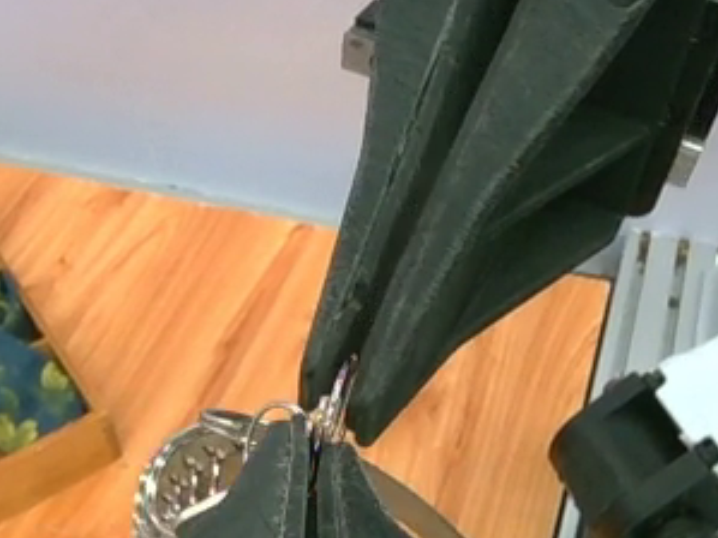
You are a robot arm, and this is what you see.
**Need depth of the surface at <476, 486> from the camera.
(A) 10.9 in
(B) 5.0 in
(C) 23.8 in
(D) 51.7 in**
(C) 23.8 in

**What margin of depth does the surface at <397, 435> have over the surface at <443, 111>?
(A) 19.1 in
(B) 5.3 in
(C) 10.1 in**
(A) 19.1 in

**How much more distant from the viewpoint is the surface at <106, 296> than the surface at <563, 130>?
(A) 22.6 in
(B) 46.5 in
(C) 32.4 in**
(A) 22.6 in

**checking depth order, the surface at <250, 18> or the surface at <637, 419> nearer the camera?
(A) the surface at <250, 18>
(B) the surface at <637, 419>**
(B) the surface at <637, 419>

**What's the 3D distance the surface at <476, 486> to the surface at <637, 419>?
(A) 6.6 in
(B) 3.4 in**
(A) 6.6 in

